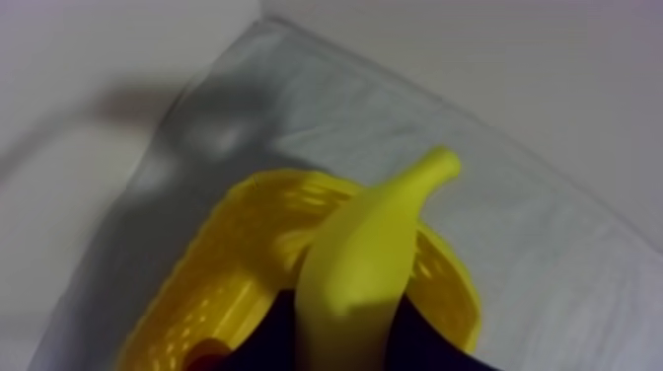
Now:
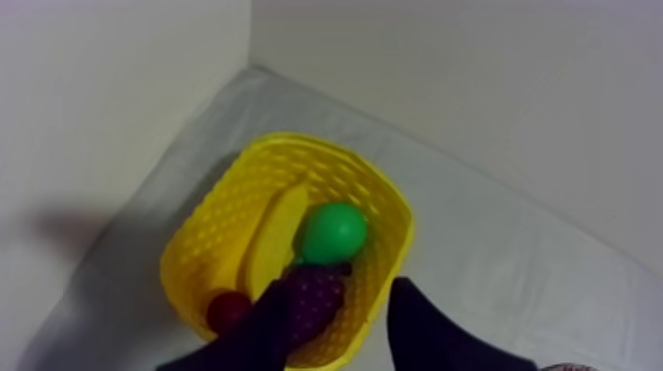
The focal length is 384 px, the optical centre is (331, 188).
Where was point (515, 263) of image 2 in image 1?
[588, 315]
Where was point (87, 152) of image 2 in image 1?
[12, 204]
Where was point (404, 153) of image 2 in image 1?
[476, 150]
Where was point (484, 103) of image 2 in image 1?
[601, 107]
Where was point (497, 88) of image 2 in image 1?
[626, 93]
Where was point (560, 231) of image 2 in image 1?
[647, 269]
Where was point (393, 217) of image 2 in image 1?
[449, 301]
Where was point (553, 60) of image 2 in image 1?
out of view
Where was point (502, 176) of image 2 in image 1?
[597, 192]
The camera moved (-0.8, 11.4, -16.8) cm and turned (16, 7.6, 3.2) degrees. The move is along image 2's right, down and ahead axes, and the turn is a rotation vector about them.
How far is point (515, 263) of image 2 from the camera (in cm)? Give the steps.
In image 1: (588, 315)
Lens distortion: too large to triangulate
Depth by eye ≈ 49.3 cm
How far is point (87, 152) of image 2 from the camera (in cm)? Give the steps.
In image 1: (12, 204)
Lens distortion: too large to triangulate
Depth by eye ≈ 32.9 cm
